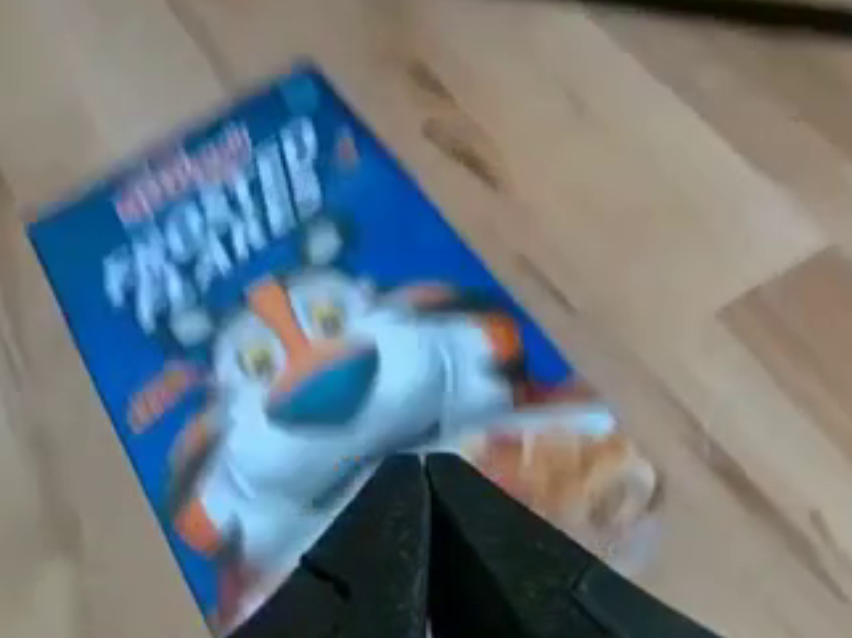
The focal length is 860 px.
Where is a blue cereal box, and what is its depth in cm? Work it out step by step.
Pixel: (308, 340)
Edges: (146, 493), (507, 292)
Size in pixels = sqrt((507 - 146)^2 + (493 - 292)^2) = 413 px
True size ≈ 9.4 cm
Depth = focal length * true size / size in pixels = 860 * 9.4 / 413 = 19.6 cm
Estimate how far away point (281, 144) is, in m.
0.234
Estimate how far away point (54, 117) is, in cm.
25.9
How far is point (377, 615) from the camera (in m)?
0.065
